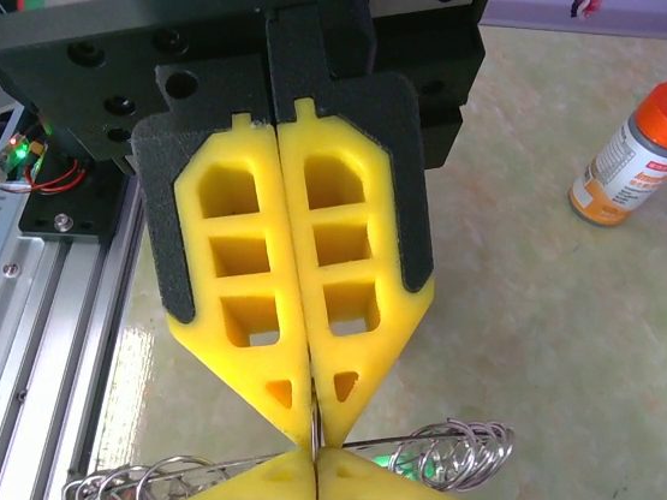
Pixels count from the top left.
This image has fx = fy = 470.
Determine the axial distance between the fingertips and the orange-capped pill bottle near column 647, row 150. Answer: I'd say 27.5 cm.
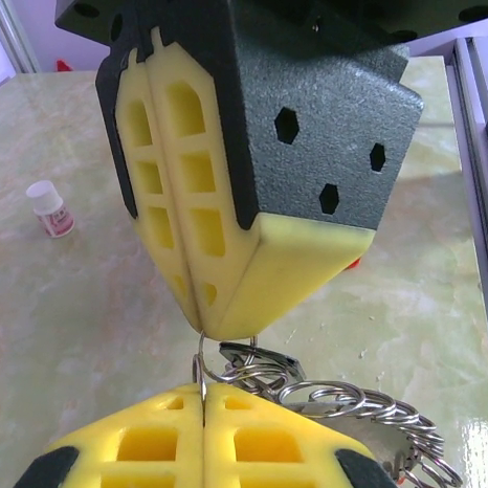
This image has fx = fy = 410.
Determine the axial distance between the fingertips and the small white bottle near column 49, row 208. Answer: I'd say 28.2 cm.
